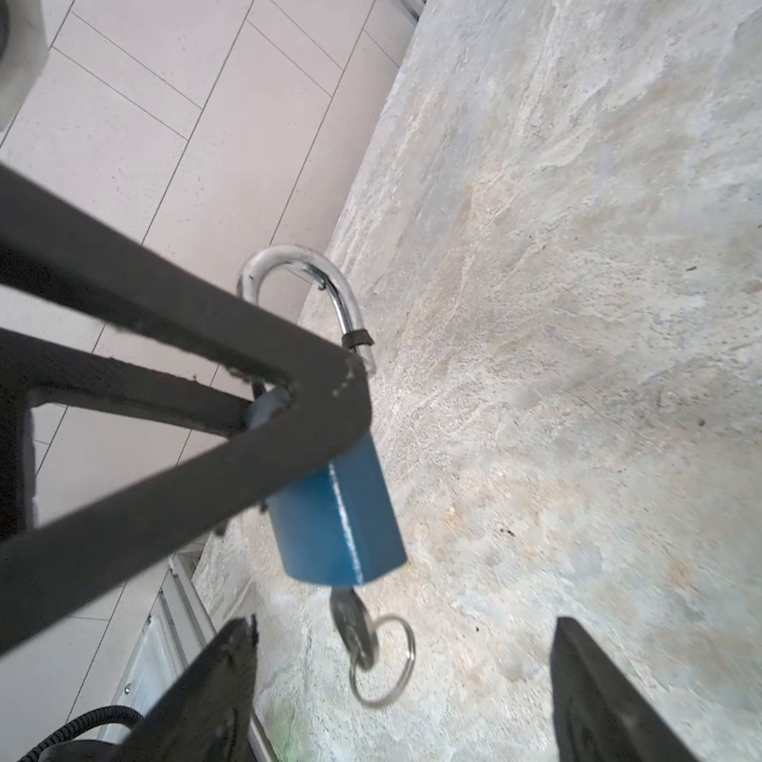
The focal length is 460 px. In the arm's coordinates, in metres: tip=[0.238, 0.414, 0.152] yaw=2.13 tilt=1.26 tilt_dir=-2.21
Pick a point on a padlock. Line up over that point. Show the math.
Padlock: at (336, 518)
Spot straight below the gripper: (664, 686)
Error right in the picture ≈ 0.011 m, after correcting for the viewing angle (in raw pixels, the point is left of the landing spot)
Error up in the picture ≈ 0.016 m
Picture right, in the arm's axes = (cos(yaw), sin(yaw)) = (cos(2.13), sin(2.13)) = (-0.531, 0.848)
Picture up, in the arm's axes = (-sin(yaw), cos(yaw)) = (-0.848, -0.531)
Move = error right × picture right + error up × picture up = 0.011 × (-0.531, 0.848) + 0.016 × (-0.848, -0.531) = (-0.019, 0.001) m
New position = tip + move = (0.238, 0.414) + (-0.019, 0.001) = (0.219, 0.415) m
Length of the move = √((-0.019)² + 0.001²) = 0.019 m
Lined up to begin with (within 0.02 m)? 0.019 < 0.02, so yes
